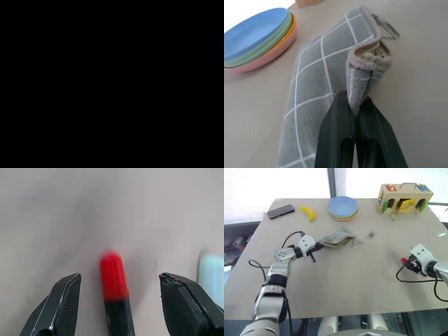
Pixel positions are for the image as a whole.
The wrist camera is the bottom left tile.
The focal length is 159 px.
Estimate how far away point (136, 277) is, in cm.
12.7
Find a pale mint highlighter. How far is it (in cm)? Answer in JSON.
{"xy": [214, 279], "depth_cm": 15.6}
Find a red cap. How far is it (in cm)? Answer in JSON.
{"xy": [112, 276], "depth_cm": 11.3}
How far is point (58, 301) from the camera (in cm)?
6.6
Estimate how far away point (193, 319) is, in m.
0.061
